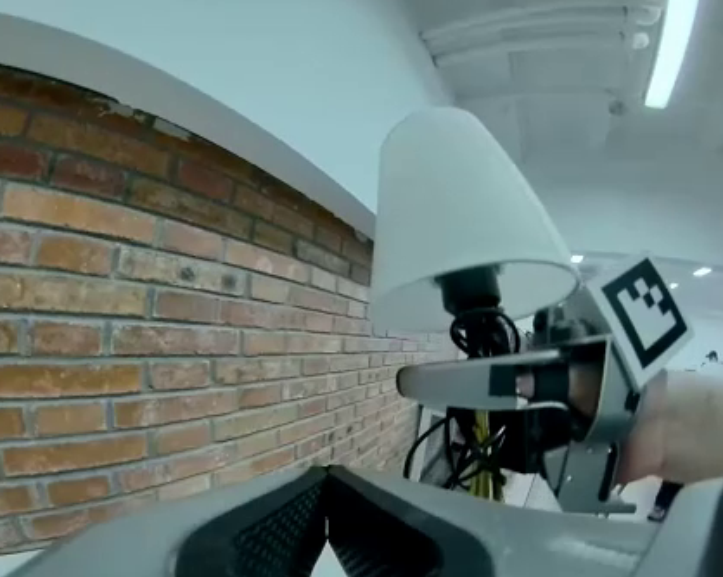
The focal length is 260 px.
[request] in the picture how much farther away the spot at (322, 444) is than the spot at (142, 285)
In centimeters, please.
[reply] roughly 36.0 centimetres
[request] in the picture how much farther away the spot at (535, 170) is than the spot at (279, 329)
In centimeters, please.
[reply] roughly 199.8 centimetres
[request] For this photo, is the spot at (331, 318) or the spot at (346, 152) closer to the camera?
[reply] the spot at (346, 152)
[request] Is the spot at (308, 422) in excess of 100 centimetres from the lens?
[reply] no
